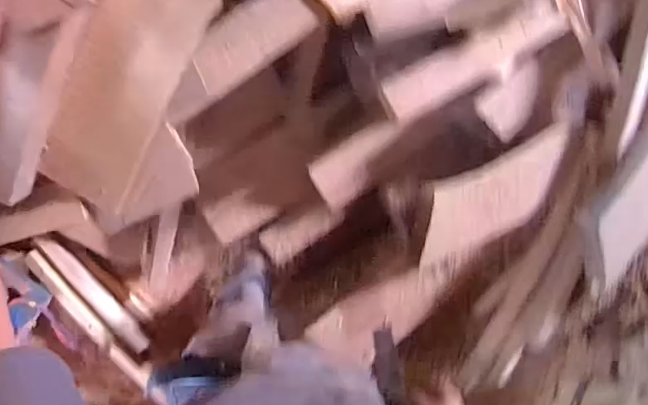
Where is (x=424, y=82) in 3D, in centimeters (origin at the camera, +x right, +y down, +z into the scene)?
(21.6, -24.7, 104.8)

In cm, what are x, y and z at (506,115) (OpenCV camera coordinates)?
(45.8, -20.0, 120.2)

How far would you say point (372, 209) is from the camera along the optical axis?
1.342 m

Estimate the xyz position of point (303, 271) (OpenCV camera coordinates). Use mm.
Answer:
(-52, 187, 1376)

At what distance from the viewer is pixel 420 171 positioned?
1.325 m

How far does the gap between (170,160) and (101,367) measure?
86.1 cm

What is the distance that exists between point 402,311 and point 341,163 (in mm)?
386

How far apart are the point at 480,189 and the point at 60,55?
0.873 m

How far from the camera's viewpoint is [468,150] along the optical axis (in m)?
1.275

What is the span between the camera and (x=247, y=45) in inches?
34.50

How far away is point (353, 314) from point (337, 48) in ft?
2.001

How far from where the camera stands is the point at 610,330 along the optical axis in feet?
4.564

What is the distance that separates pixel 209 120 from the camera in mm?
1203

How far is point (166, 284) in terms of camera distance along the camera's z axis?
4.436 ft

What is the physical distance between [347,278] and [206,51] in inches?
28.97

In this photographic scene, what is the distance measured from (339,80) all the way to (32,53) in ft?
2.407

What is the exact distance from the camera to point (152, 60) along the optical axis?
74.5 centimetres

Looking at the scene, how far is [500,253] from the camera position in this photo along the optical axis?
1409mm
